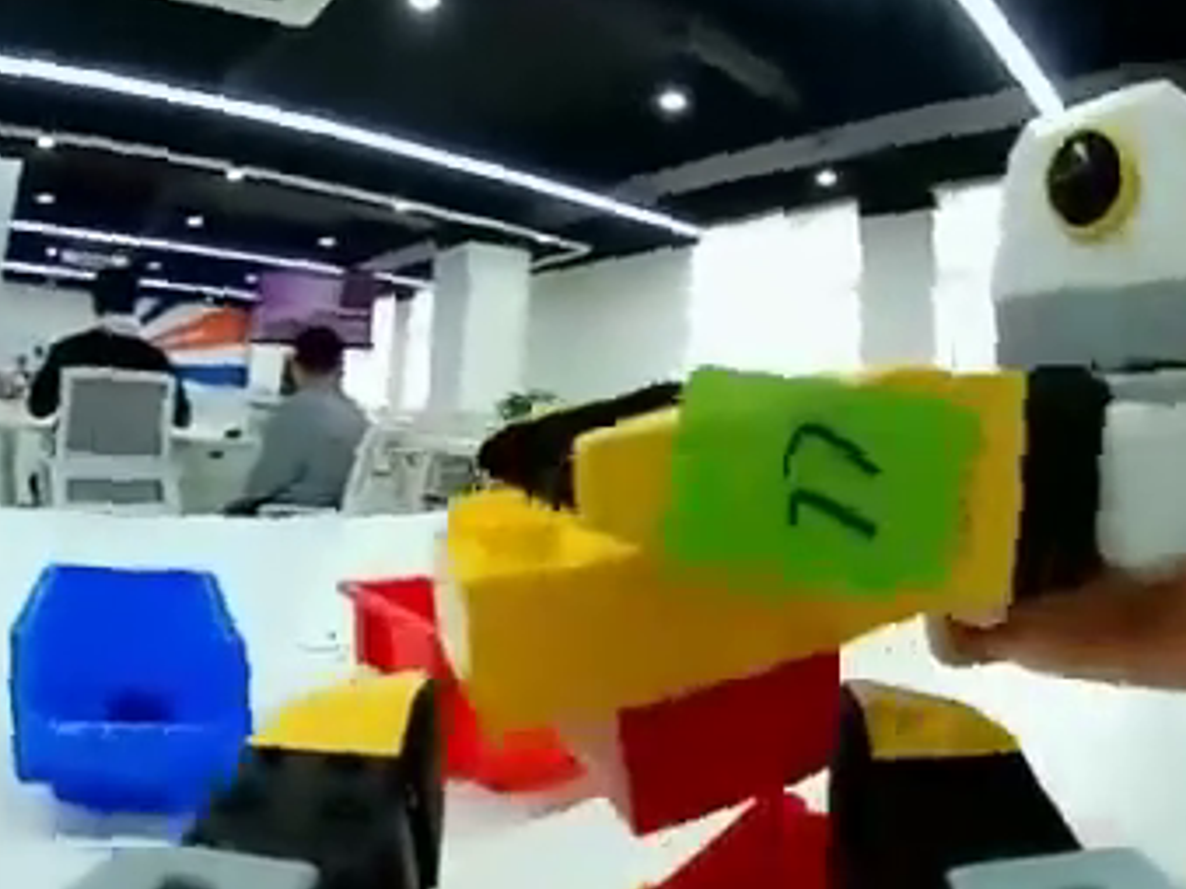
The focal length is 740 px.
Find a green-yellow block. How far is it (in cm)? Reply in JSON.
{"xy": [813, 481], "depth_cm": 6.4}
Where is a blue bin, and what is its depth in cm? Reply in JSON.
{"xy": [127, 663], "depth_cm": 33.2}
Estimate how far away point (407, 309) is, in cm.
578.9
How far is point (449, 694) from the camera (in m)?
0.333
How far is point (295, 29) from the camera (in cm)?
316.3
